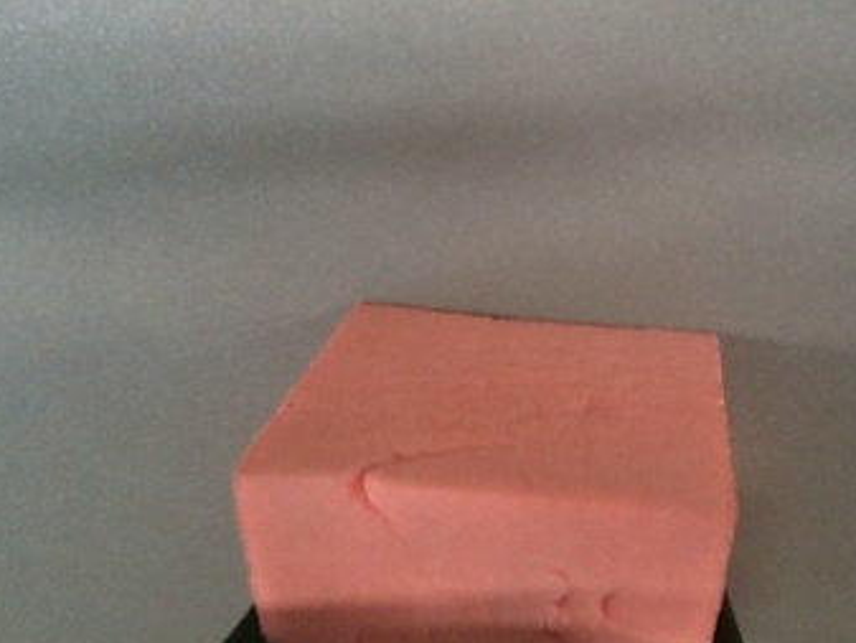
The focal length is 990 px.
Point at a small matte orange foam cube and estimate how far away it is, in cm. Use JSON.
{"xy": [488, 501], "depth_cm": 11.9}
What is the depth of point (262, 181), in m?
0.164
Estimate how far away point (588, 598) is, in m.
0.124
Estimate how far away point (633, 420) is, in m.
0.138
